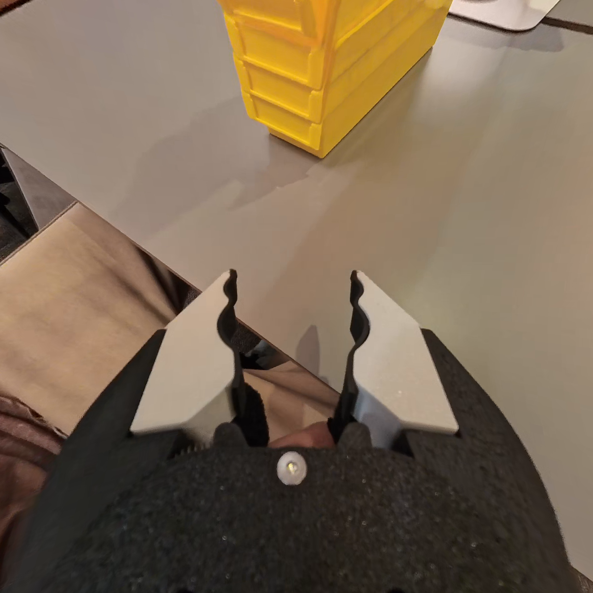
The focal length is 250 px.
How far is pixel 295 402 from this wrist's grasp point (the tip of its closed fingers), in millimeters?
125

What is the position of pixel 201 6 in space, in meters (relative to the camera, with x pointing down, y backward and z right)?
(-0.498, -0.427, -0.162)

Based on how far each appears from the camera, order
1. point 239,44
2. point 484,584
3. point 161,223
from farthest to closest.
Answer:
1. point 161,223
2. point 239,44
3. point 484,584

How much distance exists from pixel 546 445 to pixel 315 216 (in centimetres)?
24.9

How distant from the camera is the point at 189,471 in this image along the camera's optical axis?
4.9cm

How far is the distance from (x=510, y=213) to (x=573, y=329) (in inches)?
4.48

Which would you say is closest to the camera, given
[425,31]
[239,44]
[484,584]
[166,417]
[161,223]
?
[484,584]

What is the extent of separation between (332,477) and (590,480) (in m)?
0.228

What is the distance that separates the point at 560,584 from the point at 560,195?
328 millimetres

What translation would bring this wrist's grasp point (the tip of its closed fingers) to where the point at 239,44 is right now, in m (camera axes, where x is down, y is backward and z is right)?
(-0.197, -0.057, -0.047)

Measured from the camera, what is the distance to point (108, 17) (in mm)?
430

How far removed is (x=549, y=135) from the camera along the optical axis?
271mm

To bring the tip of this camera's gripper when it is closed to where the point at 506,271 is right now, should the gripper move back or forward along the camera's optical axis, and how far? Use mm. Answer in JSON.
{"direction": "forward", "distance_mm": 64}

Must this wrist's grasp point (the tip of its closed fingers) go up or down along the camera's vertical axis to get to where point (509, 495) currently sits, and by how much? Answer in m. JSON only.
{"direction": "down", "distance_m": 0.054}

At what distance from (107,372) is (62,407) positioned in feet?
0.138

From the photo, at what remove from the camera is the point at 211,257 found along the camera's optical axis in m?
0.241

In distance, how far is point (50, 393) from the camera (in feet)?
0.768

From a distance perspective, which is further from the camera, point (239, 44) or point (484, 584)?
point (239, 44)

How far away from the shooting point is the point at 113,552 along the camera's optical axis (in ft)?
0.130

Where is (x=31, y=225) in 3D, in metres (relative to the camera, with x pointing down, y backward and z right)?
(-0.306, -1.064, -1.132)

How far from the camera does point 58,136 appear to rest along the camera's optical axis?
12.62 inches

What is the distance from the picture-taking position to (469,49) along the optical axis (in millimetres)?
338

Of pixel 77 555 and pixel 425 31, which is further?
pixel 425 31

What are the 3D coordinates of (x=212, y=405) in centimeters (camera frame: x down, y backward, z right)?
(2.9, -6.6, -2.2)

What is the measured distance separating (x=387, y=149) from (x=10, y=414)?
44.2 cm

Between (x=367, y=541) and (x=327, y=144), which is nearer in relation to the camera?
(x=367, y=541)

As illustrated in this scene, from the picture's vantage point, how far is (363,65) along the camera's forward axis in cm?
23.0
